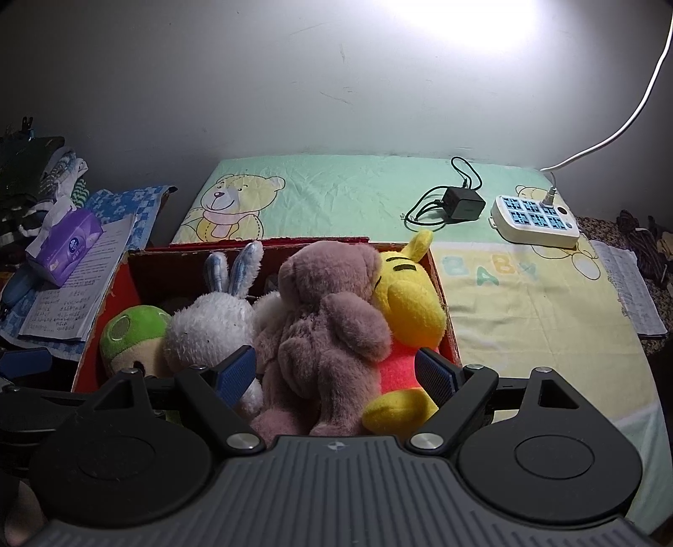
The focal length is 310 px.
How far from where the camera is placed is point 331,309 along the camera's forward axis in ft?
0.599

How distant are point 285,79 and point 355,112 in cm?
15.4

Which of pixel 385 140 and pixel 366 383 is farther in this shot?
pixel 385 140

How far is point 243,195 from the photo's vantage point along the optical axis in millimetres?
536

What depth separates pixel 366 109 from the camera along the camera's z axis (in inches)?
22.05

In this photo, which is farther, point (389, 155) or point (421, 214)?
point (389, 155)

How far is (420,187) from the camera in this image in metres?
0.555

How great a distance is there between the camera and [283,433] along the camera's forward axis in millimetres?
161

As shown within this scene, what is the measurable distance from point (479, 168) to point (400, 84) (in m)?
0.251

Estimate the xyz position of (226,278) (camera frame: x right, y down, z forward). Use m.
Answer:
(-0.092, 0.005, 0.249)

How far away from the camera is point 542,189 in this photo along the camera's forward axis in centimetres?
57.1

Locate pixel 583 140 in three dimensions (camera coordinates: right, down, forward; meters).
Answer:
(0.611, -0.329, 0.552)

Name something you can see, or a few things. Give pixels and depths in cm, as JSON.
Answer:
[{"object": "black charger", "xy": [460, 204], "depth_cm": 45.9}, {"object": "yellow toy", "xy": [408, 295], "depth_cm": 18.8}, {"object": "pink bear", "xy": [332, 311], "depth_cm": 18.2}, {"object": "white power strip", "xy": [535, 220], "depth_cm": 45.0}, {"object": "white rabbit", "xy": [210, 328], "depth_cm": 19.1}, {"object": "red box", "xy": [110, 295], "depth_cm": 22.7}]

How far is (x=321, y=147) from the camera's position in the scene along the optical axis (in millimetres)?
627

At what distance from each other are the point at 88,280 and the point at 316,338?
1.580 ft

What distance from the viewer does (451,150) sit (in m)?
0.621

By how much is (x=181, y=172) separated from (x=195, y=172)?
0.037 metres

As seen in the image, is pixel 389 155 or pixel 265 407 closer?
pixel 265 407
